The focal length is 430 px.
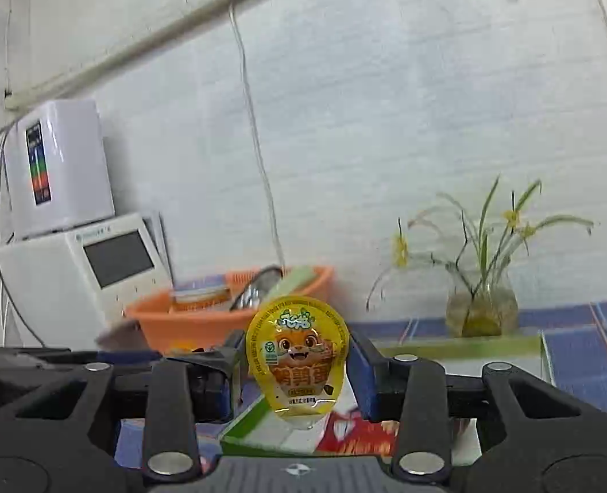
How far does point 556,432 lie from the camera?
5.8 centimetres

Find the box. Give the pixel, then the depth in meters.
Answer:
[471,350], 0.443 meters

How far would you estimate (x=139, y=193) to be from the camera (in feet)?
3.202

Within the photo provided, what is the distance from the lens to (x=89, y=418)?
0.213 feet

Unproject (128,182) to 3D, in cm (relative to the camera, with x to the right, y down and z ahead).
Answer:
(-43.1, -15.7, 98.5)

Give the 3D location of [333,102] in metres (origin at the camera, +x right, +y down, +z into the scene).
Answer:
(0.054, -0.255, 0.727)

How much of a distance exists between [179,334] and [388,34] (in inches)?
23.59

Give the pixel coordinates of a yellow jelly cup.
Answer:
(297, 359)

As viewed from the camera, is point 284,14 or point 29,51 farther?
point 29,51

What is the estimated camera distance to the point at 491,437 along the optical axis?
2.84 inches

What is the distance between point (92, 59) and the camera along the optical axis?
2.990 ft

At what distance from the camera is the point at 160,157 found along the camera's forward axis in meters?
0.924

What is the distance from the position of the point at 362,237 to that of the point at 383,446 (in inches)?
17.67

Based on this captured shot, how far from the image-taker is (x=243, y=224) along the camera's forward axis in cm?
86.3

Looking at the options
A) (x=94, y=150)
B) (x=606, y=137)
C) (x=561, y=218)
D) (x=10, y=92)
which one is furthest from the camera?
(x=10, y=92)

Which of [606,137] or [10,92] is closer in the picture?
[606,137]

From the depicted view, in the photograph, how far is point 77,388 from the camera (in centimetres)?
7.8

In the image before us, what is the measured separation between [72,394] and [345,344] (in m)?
0.086

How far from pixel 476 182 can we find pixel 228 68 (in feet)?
1.717
